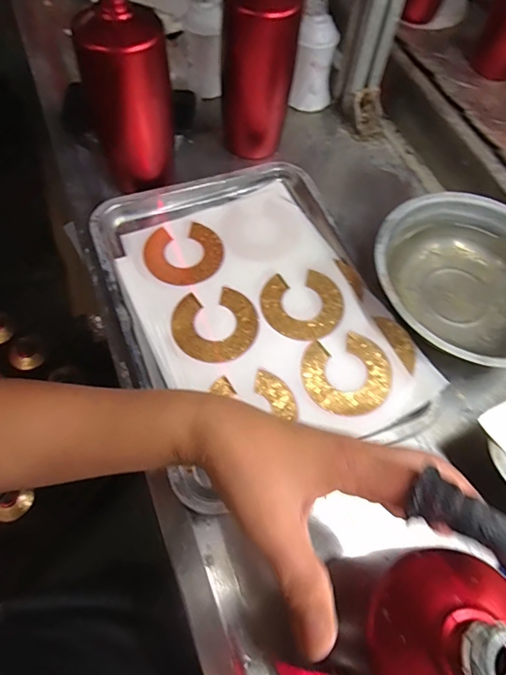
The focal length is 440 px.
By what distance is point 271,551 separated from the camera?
0.205m

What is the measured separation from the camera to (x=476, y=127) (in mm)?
569

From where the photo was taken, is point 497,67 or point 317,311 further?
point 497,67

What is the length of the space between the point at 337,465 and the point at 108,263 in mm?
323

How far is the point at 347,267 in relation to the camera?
0.474 m

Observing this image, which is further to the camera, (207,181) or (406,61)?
(406,61)

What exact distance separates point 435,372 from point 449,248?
15.5 centimetres

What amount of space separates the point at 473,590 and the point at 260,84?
19.38 inches

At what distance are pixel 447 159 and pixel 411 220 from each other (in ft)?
0.595

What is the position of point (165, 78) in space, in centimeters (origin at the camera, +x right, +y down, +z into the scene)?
(-8.4, -24.7, 42.2)

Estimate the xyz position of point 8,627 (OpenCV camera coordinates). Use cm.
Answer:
(-20.9, 24.8, 37.9)

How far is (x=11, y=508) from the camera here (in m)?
0.738

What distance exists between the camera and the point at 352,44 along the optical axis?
539 millimetres

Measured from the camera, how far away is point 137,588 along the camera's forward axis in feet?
1.372

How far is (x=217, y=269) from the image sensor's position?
470 mm

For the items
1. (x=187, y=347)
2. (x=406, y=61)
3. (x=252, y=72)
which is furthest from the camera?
(x=406, y=61)

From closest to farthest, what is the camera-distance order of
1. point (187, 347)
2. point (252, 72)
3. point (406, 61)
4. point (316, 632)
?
point (316, 632), point (187, 347), point (252, 72), point (406, 61)

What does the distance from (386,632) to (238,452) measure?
0.101m

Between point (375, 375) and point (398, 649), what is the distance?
259 millimetres

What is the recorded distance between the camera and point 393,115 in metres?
0.658

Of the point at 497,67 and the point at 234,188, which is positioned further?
the point at 497,67

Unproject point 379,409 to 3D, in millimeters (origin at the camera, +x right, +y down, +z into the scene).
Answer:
(115, 66, 405)

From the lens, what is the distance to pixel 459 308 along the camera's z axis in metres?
0.470
